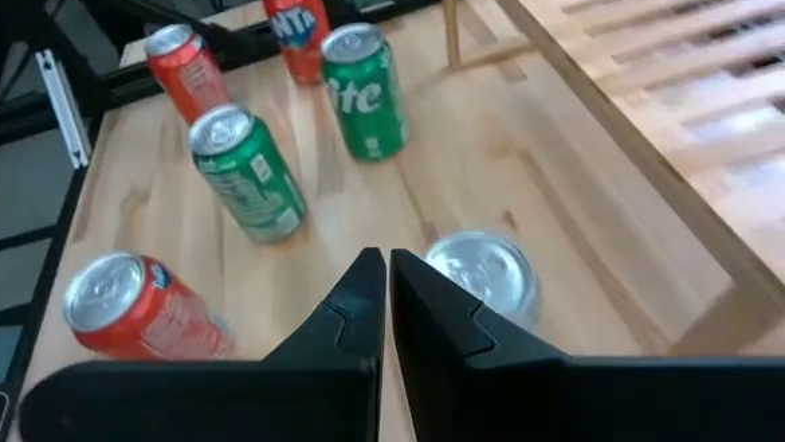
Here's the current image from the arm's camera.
Operator: In this image, is the green can near (372, 90) less than 580 mm from the tips of the fingers?
Robot: Yes
